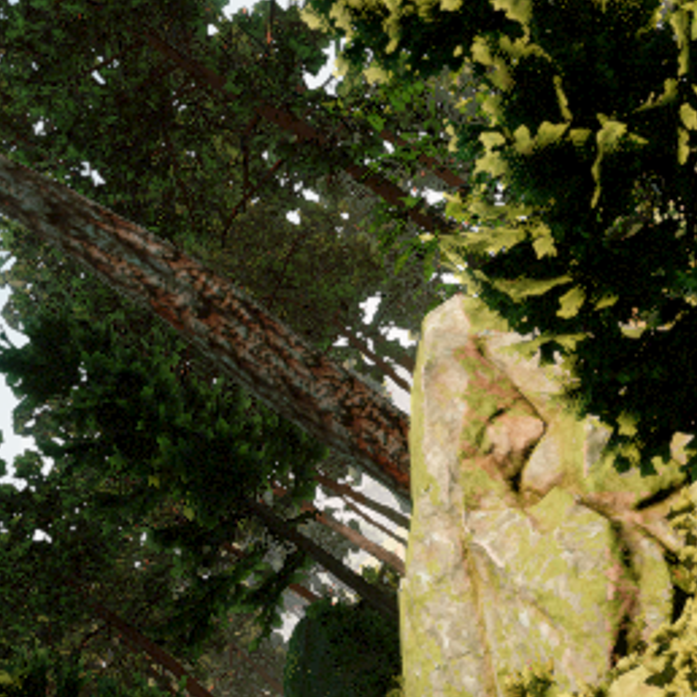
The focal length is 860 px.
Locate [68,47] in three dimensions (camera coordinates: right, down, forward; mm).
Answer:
(-7578, -8151, 26306)

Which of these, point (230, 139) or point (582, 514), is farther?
point (230, 139)

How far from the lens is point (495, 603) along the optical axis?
34.1ft

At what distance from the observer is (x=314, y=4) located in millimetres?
5084

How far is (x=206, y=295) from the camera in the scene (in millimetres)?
18022

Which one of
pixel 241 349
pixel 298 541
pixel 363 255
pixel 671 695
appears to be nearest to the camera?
pixel 671 695

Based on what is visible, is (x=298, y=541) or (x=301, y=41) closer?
(x=298, y=541)

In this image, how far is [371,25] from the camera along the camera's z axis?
15.1 feet

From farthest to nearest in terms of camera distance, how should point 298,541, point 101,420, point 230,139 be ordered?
1. point 230,139
2. point 298,541
3. point 101,420

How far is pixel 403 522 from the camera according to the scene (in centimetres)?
4849

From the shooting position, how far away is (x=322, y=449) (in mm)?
24150

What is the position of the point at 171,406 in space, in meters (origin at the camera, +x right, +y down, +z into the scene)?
(-4.38, 1.62, 22.61)

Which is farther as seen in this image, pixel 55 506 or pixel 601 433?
pixel 55 506

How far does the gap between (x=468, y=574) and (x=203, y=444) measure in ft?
38.9

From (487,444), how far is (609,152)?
8.35m

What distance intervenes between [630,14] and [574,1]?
62 centimetres

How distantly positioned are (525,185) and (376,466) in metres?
13.7

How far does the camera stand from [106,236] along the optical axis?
18296 millimetres

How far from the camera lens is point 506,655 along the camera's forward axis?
32.5 ft

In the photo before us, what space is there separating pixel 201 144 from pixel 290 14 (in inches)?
702

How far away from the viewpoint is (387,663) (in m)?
18.2

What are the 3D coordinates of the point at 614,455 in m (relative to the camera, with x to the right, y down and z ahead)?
(1.59, 0.65, 4.96)

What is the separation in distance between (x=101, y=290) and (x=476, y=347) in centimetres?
3571
